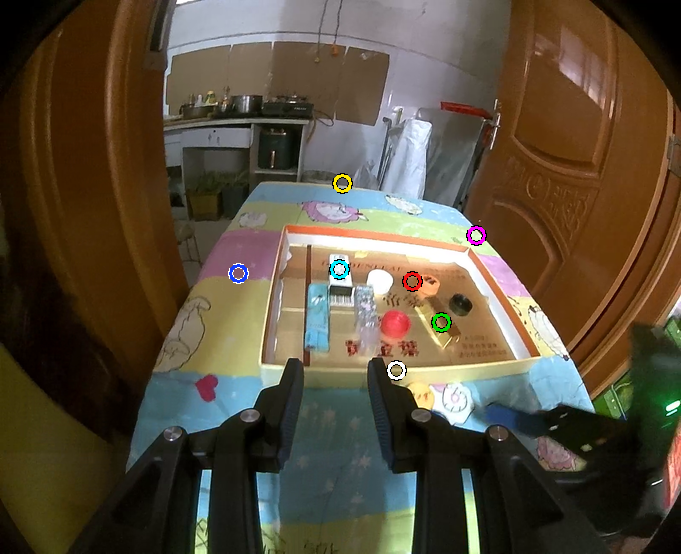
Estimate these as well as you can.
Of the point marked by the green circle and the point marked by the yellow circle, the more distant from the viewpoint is the point marked by the yellow circle.
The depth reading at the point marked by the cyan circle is 310 millimetres.
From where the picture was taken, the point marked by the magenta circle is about 537 millimetres away.
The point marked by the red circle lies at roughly 337 millimetres from the camera.
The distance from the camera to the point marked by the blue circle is 305 millimetres.
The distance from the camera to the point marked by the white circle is 200 millimetres.
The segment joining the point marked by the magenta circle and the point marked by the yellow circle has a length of 1507 millimetres.
